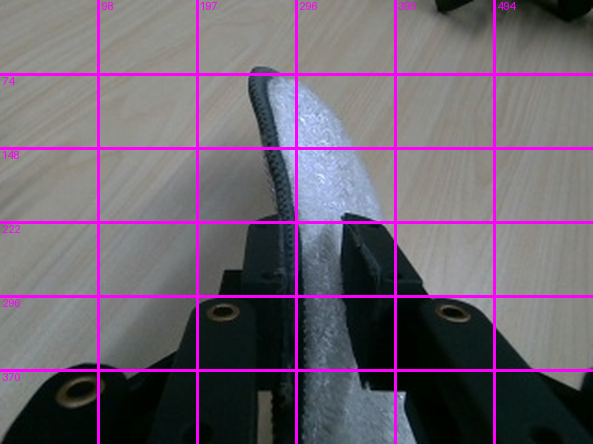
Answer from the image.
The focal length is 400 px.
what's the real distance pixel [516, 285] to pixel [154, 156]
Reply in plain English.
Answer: Straight-line distance, pixel [516, 285] to pixel [154, 156]: 186mm.
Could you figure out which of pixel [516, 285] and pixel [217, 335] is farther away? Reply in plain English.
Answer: In terms of distance to the camera, between pixel [516, 285] and pixel [217, 335] the larger belongs to pixel [516, 285].
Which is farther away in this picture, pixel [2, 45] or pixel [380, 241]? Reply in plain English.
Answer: Comparing pixel [2, 45] with pixel [380, 241], the object at greater depth is pixel [2, 45].
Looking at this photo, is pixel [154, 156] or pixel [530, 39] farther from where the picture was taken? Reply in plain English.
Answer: Comparing pixel [154, 156] with pixel [530, 39], the object at greater depth is pixel [530, 39].
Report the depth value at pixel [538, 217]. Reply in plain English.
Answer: Pixel [538, 217] appears at a camera distance of 228mm.
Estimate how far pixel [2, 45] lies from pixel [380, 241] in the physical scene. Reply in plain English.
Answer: The estimated distance from pixel [2, 45] to pixel [380, 241] is 230mm.
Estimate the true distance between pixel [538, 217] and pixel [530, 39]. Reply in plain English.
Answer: The vector from pixel [538, 217] to pixel [530, 39] has a length of 186mm.
